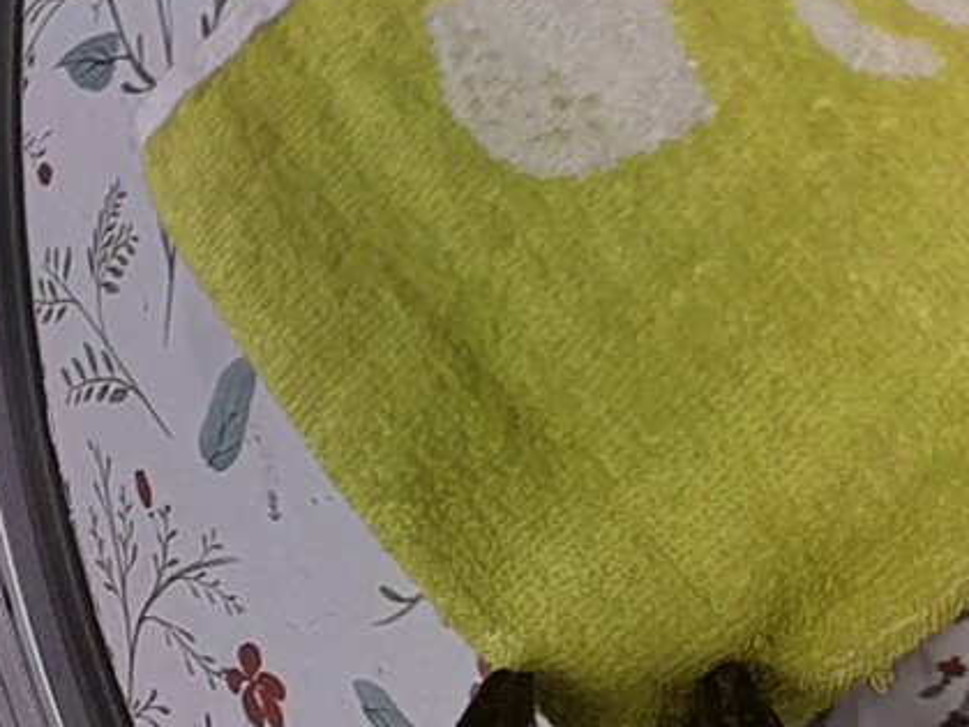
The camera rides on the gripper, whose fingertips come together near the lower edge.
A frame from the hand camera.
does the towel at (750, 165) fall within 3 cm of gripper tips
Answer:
No.
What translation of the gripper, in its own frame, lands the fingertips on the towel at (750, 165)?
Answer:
1.6 cm to the right, 6.2 cm up and 2.7 cm forward.
